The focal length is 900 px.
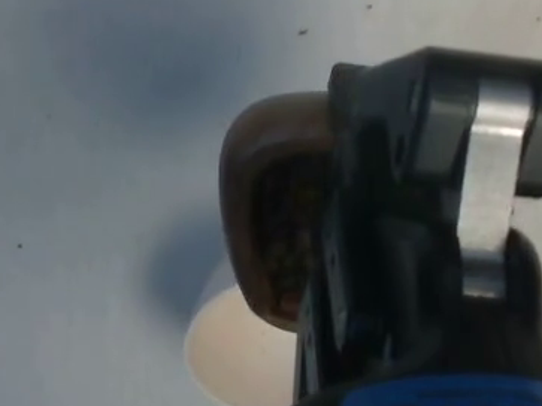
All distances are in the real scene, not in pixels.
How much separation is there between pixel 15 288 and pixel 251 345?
127mm

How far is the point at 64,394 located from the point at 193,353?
149 millimetres

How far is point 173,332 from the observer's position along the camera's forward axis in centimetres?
49.8

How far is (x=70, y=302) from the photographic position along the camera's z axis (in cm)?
48.0

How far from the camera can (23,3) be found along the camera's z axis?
0.36 m

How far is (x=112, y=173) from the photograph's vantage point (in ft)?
1.38

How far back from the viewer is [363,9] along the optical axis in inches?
14.31

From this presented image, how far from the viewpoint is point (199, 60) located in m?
0.38

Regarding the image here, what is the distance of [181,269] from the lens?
1.523 ft

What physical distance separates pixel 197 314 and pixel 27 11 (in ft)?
0.48

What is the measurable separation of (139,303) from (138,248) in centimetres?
4.2

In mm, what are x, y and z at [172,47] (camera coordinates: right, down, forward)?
(-40, -64, 374)

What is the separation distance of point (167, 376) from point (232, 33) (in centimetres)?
23.6

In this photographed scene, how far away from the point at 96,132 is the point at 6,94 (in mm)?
41

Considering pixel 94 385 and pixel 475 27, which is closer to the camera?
pixel 475 27

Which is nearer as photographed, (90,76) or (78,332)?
(90,76)

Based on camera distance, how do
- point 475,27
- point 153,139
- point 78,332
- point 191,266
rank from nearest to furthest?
point 475,27 < point 153,139 < point 191,266 < point 78,332

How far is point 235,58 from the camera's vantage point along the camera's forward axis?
37.8cm

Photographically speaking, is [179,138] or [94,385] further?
[94,385]

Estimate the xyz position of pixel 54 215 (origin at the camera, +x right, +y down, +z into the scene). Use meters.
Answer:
(-0.105, 0.006, 0.437)

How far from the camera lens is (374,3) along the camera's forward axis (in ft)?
1.19

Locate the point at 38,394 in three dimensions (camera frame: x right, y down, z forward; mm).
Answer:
(-139, 115, 537)

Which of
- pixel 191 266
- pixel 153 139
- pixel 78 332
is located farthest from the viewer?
pixel 78 332
